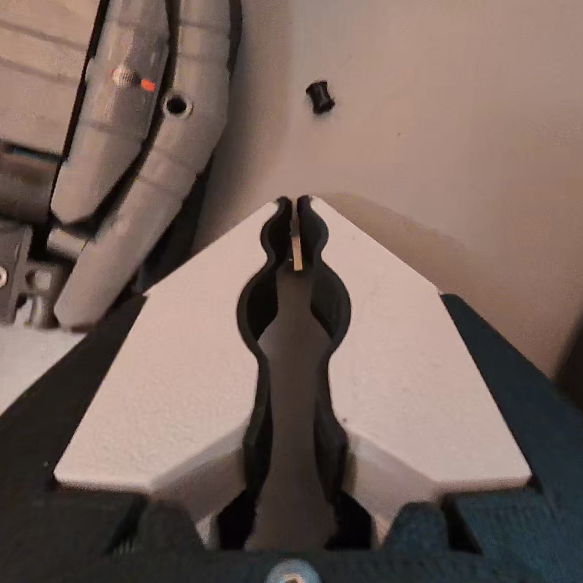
The black bush @ (321,95) appears at a camera distance of six inches.
Judging by eye, the bare table @ (470,51) is six inches from the camera.
In camera coordinates, the point at (168,370) has a depth of three inches.
